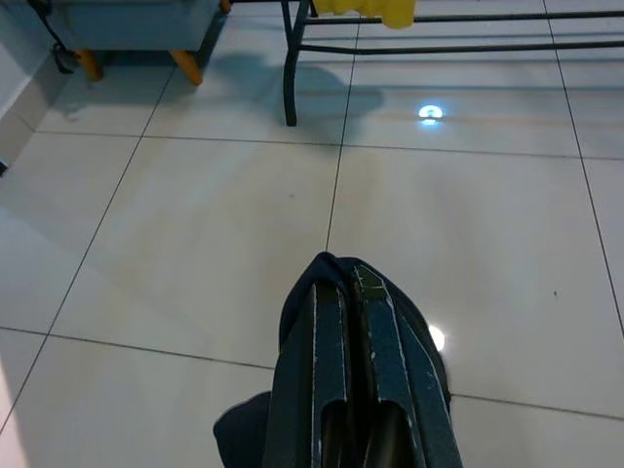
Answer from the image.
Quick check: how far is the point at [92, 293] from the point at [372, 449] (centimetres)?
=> 91.3 cm
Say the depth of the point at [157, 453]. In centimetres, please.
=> 66.6 cm
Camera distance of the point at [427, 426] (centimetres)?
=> 6.3 cm
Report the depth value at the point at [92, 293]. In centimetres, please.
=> 83.4 cm
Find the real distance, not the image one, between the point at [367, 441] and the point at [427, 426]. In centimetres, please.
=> 1.0 cm
